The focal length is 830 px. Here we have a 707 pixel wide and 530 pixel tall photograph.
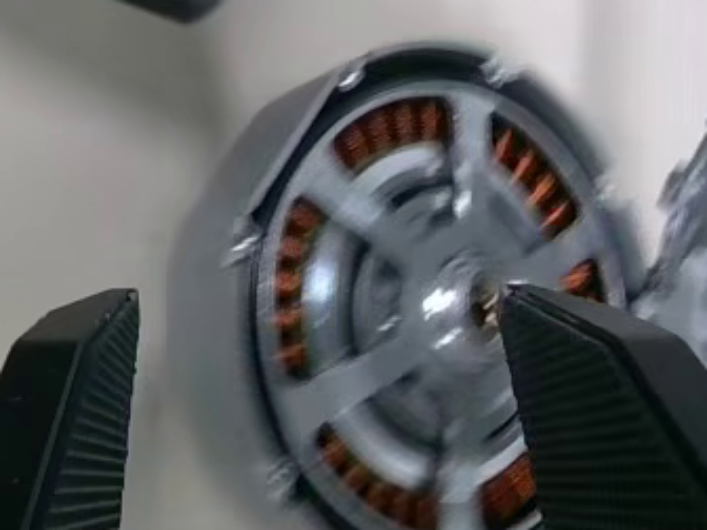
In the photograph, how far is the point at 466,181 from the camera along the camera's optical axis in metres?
0.145

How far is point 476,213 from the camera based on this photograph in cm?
14.5

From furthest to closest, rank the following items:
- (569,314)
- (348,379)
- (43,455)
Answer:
1. (348,379)
2. (569,314)
3. (43,455)

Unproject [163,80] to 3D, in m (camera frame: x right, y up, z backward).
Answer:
(-0.033, 0.032, -0.143)

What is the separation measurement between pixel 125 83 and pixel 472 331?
0.072 meters

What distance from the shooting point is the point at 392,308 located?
0.442ft

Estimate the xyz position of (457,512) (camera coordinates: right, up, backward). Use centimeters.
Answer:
(1.6, -3.9, -13.7)

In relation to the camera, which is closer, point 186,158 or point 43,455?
point 43,455

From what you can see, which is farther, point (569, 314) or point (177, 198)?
point (177, 198)

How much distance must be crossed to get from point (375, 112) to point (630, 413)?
0.238 ft

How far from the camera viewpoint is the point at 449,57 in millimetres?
142

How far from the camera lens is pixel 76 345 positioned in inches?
2.96

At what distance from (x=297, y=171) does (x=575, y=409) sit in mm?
56

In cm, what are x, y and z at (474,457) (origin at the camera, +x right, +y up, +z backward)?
(1.9, -3.1, -14.0)

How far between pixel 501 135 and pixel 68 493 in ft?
0.347

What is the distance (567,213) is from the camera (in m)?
0.156

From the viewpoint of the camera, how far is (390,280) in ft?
0.444

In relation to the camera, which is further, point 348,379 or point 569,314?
point 348,379

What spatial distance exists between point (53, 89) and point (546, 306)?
84 millimetres

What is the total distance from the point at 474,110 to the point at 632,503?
0.084m

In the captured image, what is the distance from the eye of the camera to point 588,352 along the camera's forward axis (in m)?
0.085

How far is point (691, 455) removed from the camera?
69 millimetres

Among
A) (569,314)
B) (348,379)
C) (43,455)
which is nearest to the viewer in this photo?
(43,455)
